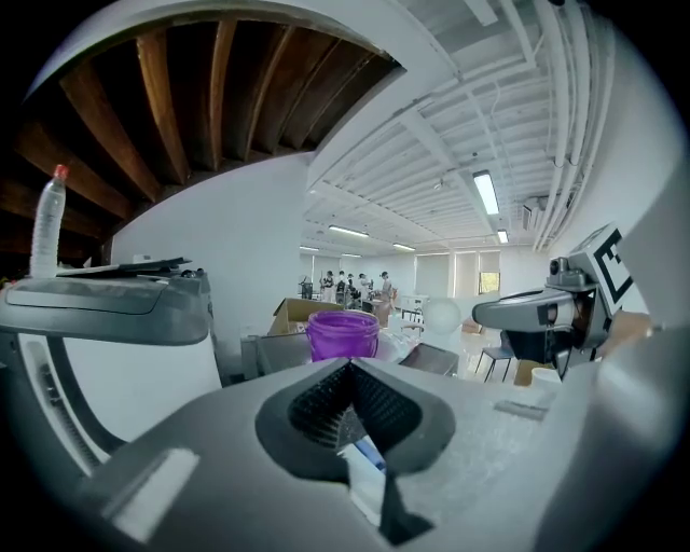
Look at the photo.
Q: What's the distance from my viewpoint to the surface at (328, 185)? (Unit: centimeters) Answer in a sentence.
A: In camera coordinates, the surface at (328, 185) has a depth of 233.1cm.
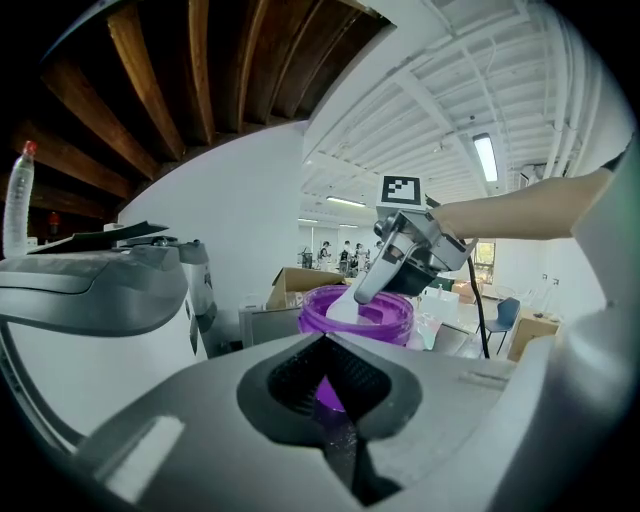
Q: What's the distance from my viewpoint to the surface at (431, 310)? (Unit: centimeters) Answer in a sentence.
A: In camera coordinates, the surface at (431, 310) has a depth of 223.7cm.
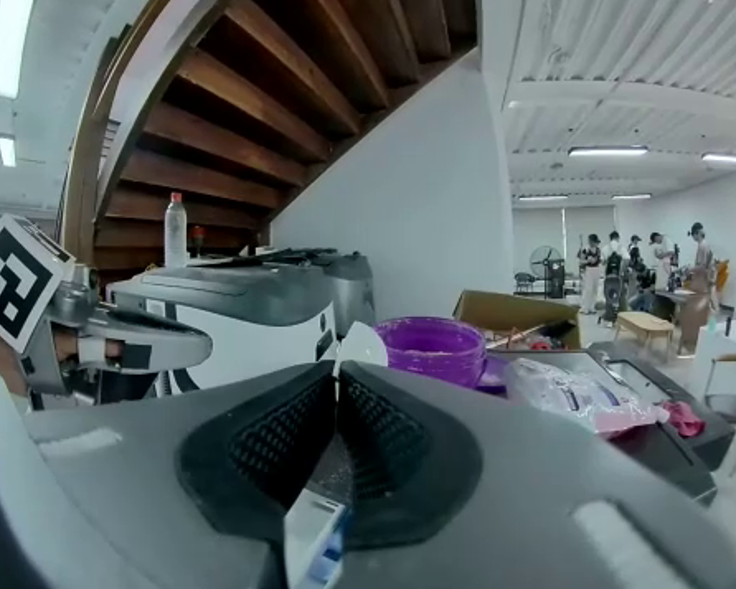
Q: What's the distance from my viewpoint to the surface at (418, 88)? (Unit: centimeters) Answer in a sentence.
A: In camera coordinates, the surface at (418, 88) has a depth of 126.6cm.
